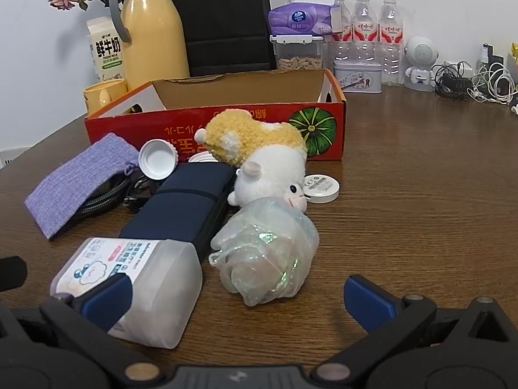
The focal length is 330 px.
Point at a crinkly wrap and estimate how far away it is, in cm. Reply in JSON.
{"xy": [267, 258], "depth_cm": 17.0}
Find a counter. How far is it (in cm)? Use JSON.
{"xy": [435, 216], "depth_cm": 25.7}
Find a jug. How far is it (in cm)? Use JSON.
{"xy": [151, 37], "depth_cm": 56.6}
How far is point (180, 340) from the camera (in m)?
0.182
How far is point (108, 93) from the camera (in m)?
0.581
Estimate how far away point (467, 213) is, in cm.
25.4
